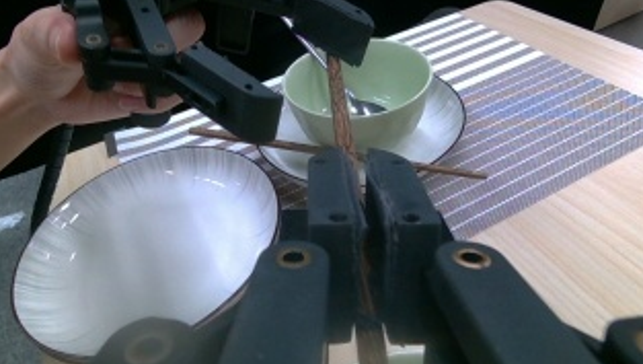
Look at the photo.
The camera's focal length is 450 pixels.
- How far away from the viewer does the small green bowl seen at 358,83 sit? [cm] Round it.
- 41 cm
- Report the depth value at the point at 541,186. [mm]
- 342 mm
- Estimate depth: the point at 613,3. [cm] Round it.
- 169 cm
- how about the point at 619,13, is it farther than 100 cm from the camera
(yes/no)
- yes
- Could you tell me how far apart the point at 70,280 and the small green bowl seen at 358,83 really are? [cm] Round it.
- 28 cm
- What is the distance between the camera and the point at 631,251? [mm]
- 291 mm
